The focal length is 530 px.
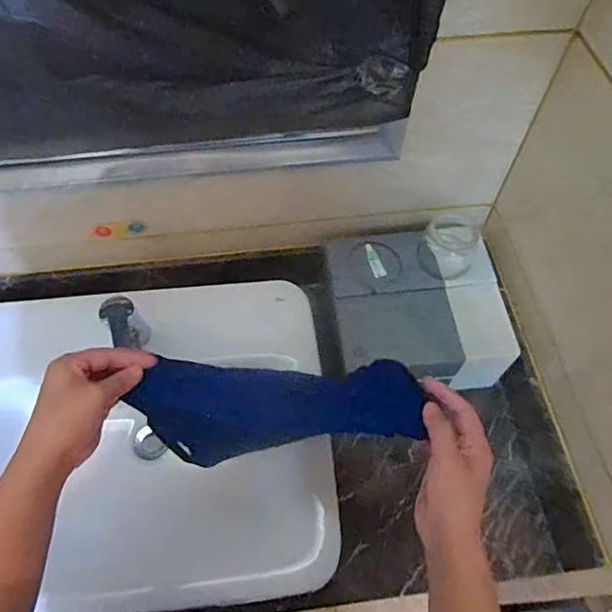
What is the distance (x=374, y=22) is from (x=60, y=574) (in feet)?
2.586

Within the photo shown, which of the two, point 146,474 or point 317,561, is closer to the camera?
point 317,561

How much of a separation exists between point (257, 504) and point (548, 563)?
40.7 cm

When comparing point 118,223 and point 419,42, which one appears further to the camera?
point 118,223

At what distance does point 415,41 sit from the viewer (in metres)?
0.542

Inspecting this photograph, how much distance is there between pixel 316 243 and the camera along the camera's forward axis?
2.897 feet

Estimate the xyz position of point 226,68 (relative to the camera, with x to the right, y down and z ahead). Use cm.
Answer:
(-8.3, -24.9, 54.6)

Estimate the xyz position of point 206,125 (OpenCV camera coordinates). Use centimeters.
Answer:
(-11.4, -20.6, 59.4)

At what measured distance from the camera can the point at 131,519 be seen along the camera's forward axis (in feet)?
2.540

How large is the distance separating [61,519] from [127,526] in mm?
93

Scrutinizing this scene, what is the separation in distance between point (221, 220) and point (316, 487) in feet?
1.446

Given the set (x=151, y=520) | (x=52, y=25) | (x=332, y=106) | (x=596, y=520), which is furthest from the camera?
(x=151, y=520)

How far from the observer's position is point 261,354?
83.0cm

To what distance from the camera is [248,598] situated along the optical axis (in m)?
0.682

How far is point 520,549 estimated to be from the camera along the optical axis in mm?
755

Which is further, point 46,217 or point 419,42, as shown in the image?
point 46,217

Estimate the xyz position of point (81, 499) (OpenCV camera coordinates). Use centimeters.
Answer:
(-32.9, 28.4, 78.3)

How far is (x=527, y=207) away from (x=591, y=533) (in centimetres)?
44.2

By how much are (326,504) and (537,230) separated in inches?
18.89

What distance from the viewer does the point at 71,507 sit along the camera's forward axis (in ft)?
2.541

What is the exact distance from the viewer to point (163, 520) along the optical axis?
0.772 metres

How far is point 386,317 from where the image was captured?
800 millimetres

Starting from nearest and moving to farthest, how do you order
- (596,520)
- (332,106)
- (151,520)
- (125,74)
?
(125,74)
(332,106)
(596,520)
(151,520)
